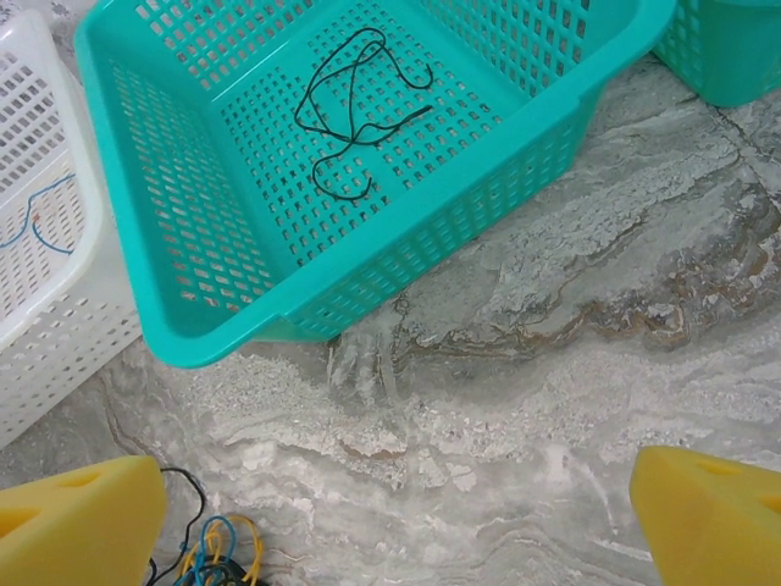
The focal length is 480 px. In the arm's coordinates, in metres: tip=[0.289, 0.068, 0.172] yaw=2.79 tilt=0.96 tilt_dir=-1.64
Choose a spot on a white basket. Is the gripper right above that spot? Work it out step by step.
White basket: pixel (49, 305)
Going straight down, the gripper lands at: (523, 504)
Offset right in the image ~ -0.228 m
Offset up in the image ~ 0.104 m
Image right, in the arm's axes = (cos(yaw), sin(yaw)) = (cos(2.79), sin(2.79)) = (-0.939, 0.344)
Image up, in the arm's axes = (-sin(yaw), cos(yaw)) = (-0.344, -0.939)
Move = offset right * image right + offset up * image up = -0.228 * (-0.939, 0.344) + 0.104 * (-0.344, -0.939) = (0.178, -0.176) m
Goal = tip + move = (0.289, 0.068) + (0.178, -0.176) = (0.467, -0.108) m
Distance to move = sqrt(0.178**2 + (-0.176)**2) = 0.250 m
Lined up (within 0.02 m)? 0.250 >= 0.02, so no
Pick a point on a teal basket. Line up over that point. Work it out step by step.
Teal basket: pixel (171, 256)
Going straight down, the gripper lands at: (523, 504)
Offset right in the image ~ -0.147 m
Offset up in the image ~ 0.118 m
Image right, in the arm's axes = (cos(yaw), sin(yaw)) = (cos(2.79), sin(2.79)) = (-0.939, 0.344)
Image up, in the arm's axes = (-sin(yaw), cos(yaw)) = (-0.344, -0.939)
Move = offset right * image right + offset up * image up = -0.147 * (-0.939, 0.344) + 0.118 * (-0.344, -0.939) = (0.097, -0.161) m
Goal = tip + move = (0.289, 0.068) + (0.097, -0.161) = (0.386, -0.093) m
Distance to move = sqrt(0.097**2 + (-0.161)**2) = 0.188 m
Lined up to begin with (within 0.02 m)? 0.188 >= 0.02, so no
